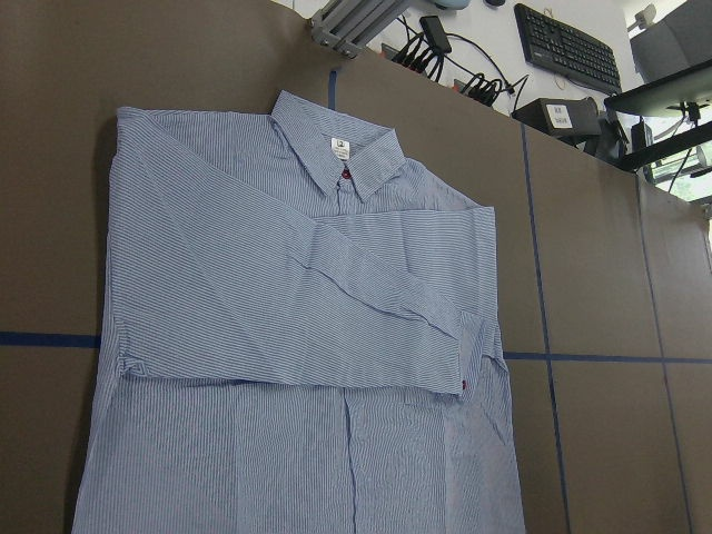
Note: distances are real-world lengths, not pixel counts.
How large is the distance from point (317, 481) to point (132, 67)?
43.4 cm

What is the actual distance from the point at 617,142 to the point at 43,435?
4.329 ft

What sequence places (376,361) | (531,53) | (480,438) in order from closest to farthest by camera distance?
1. (376,361)
2. (480,438)
3. (531,53)

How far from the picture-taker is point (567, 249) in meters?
0.90

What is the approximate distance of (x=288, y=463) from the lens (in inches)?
19.38

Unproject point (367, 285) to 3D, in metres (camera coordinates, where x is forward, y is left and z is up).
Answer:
(0.598, -0.013, -0.018)

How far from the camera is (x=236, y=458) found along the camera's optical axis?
463mm

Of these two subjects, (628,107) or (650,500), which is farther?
(628,107)

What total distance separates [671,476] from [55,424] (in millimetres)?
1022

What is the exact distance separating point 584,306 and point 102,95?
78.6 centimetres

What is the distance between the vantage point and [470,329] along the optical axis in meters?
0.69

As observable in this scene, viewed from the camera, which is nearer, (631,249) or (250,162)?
(250,162)

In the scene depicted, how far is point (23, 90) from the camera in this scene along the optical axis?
0.42m

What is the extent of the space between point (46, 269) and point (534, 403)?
0.64m

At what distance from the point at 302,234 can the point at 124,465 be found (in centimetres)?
27.5

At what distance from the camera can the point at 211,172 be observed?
0.51 meters

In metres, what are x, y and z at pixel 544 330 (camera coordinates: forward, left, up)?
(0.805, -0.293, -0.095)

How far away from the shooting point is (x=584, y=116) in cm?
114.2

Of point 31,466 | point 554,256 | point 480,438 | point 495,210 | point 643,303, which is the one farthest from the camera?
point 643,303

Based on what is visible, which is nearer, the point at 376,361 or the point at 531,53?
the point at 376,361

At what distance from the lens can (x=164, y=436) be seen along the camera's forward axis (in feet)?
1.42

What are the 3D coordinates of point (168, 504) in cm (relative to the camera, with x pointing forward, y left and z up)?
(42.3, 15.4, -19.2)

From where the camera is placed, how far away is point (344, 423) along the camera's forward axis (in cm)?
54.1
